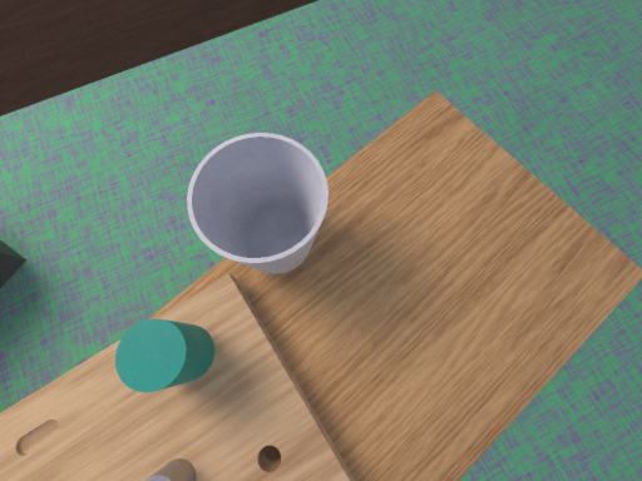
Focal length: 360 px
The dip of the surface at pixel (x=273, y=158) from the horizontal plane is 82°.
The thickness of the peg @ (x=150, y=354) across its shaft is 4.2 centimetres.
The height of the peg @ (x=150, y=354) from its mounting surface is 5.9 centimetres.
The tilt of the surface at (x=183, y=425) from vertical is 90°.
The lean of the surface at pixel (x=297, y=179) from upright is 8°.
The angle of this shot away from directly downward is 17°.
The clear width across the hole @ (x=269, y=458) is 1.6 centimetres.
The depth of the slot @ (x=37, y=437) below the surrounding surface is 0.4 centimetres.
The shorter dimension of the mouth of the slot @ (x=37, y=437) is 1.3 centimetres.
